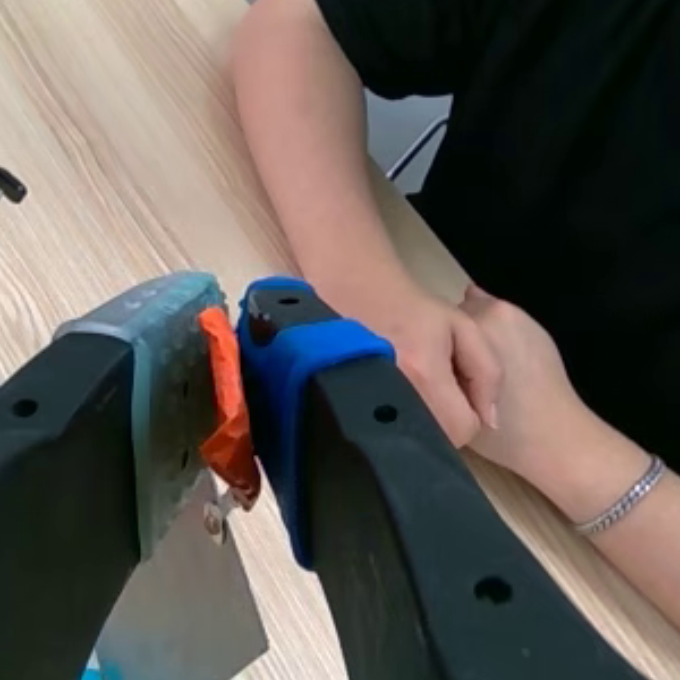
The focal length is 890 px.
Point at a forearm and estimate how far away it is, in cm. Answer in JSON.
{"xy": [295, 85], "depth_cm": 60.2}
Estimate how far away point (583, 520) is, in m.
0.512
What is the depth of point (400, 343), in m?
0.487
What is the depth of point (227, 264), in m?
0.562
